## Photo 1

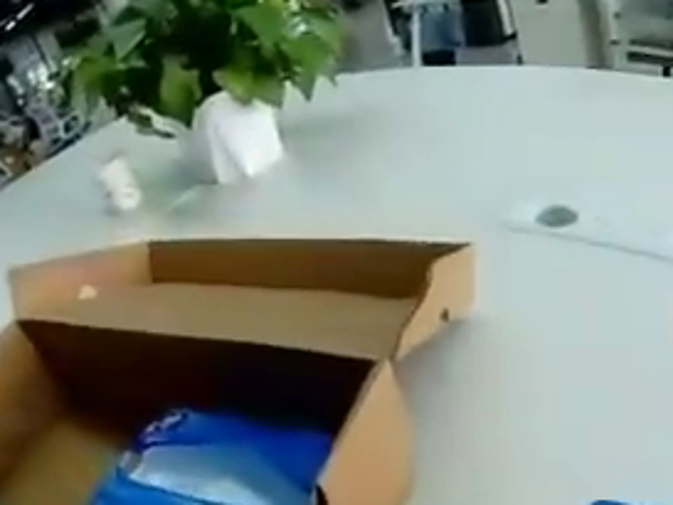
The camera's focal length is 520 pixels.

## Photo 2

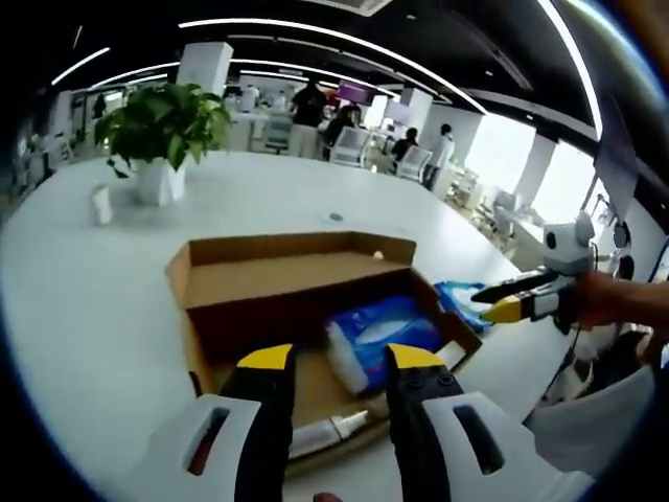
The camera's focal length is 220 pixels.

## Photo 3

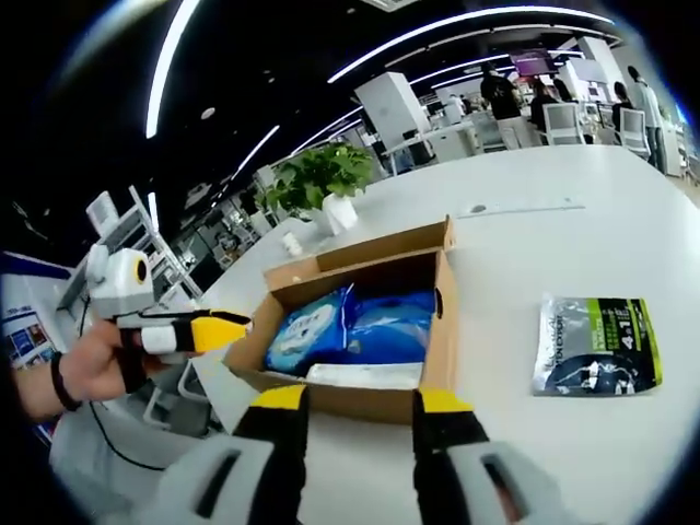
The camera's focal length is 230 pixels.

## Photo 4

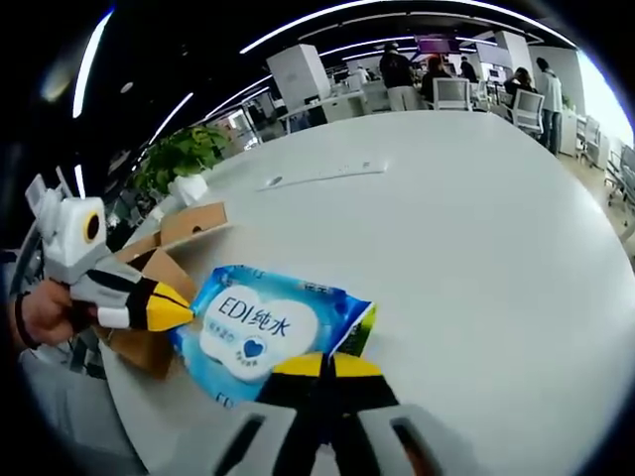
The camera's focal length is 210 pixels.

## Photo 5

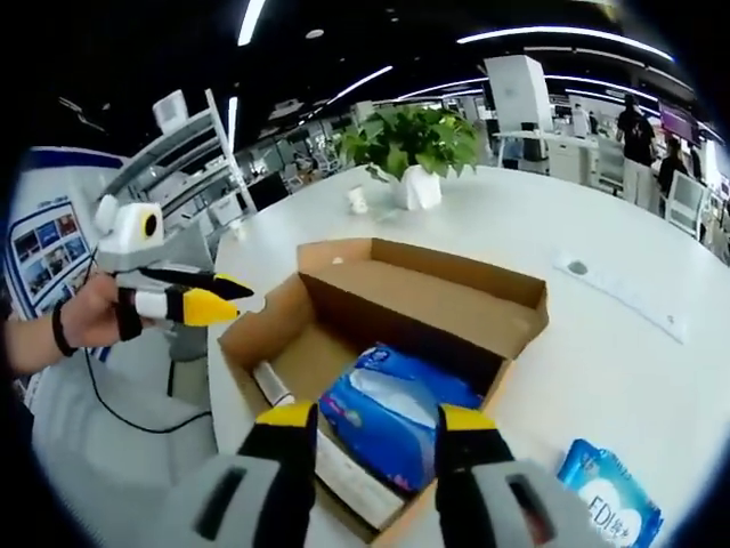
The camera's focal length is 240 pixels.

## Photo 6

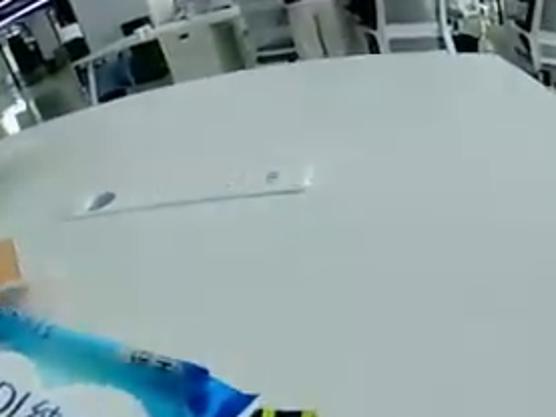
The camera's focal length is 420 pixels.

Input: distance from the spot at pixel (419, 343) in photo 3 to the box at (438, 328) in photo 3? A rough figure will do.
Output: ~4 centimetres
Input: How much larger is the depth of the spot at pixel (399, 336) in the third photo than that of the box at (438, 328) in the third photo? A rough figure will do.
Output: ~5 centimetres
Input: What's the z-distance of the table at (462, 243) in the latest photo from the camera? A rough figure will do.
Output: ~32 centimetres
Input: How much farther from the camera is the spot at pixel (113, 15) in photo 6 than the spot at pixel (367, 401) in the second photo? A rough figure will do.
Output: 459 centimetres
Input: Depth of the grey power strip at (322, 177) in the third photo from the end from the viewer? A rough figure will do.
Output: ~39 centimetres
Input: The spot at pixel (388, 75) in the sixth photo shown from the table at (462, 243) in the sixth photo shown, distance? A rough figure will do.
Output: ~52 centimetres
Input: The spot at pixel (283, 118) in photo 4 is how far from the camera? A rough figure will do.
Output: ~327 centimetres
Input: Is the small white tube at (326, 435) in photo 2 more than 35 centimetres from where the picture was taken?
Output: no
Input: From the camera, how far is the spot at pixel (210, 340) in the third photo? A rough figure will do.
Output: ~16 centimetres
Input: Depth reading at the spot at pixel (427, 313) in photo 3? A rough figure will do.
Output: ~22 centimetres
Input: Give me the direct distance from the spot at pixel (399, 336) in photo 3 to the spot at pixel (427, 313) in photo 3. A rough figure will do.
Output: ~4 centimetres
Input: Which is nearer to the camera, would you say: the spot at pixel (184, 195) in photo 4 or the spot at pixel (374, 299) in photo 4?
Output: the spot at pixel (374, 299) in photo 4
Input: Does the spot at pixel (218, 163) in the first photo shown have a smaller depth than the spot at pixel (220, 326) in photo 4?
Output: no
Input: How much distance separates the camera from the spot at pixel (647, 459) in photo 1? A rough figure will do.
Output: ~22 centimetres
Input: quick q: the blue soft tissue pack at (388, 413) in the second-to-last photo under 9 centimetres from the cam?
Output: no
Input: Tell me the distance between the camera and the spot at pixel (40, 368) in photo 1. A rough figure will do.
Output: ~35 centimetres
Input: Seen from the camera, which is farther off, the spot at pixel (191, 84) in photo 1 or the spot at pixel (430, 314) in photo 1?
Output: the spot at pixel (191, 84) in photo 1
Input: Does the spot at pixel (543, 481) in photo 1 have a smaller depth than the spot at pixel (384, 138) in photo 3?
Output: yes
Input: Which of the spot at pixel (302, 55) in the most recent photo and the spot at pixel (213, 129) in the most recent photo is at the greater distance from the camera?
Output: the spot at pixel (302, 55) in the most recent photo
